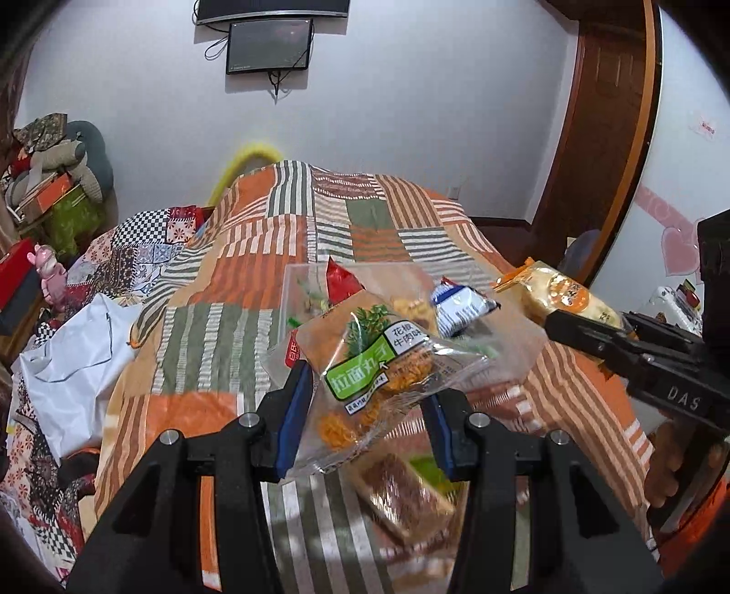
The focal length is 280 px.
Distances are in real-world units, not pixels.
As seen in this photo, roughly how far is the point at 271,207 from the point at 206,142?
102.7 centimetres

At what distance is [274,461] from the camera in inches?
2.51

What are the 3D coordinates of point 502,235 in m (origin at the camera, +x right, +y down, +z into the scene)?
(1.070, -0.470, 1.995)

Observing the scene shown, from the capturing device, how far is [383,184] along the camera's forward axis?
0.742 meters

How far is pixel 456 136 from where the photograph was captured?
1.496 metres

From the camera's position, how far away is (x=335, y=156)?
4.624 ft

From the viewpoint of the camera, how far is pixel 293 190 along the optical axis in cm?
59.6

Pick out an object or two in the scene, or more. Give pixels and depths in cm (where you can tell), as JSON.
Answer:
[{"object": "striped patchwork quilt", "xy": [215, 337], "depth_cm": 28.2}, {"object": "clear plastic bin", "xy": [291, 293]}, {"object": "wooden door", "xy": [592, 133]}, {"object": "white plastic bag", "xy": [68, 361]}, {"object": "green label", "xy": [370, 369], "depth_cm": 9.2}]

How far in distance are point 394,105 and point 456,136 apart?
0.463 m

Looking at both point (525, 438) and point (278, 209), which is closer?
point (525, 438)

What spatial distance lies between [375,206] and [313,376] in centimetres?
62.3

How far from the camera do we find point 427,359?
0.094 metres

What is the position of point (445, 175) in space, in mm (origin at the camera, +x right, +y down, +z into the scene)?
(518, -787, 1681)

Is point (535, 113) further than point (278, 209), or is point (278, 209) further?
point (535, 113)

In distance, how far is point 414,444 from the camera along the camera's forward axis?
0.723 feet

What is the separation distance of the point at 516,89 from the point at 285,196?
1818 millimetres

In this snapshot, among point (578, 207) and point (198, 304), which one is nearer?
point (198, 304)

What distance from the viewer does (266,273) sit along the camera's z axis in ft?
1.452
